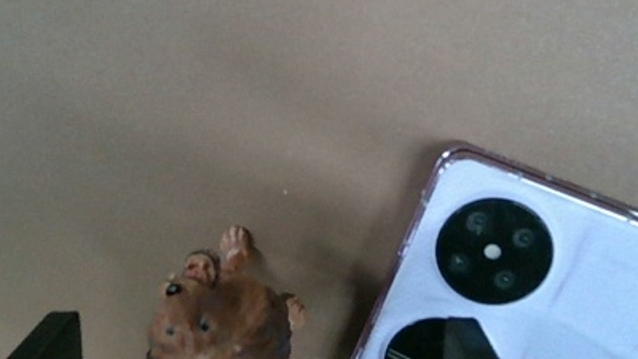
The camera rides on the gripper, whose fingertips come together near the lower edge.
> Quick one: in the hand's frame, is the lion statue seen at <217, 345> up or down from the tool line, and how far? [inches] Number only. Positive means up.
0.7
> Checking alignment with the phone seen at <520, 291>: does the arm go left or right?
right
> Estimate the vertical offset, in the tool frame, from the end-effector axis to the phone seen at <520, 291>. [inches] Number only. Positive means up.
0.6
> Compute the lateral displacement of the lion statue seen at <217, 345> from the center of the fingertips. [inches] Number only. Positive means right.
-0.3
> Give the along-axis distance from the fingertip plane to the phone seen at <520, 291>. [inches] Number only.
0.3
